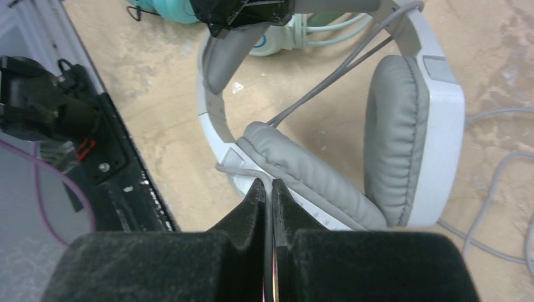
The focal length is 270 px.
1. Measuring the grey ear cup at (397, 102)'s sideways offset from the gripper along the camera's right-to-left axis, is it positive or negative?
negative
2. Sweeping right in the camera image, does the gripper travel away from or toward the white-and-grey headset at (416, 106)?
toward
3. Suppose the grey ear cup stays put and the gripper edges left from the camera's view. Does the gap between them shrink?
no
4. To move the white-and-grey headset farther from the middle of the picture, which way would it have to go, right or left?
right
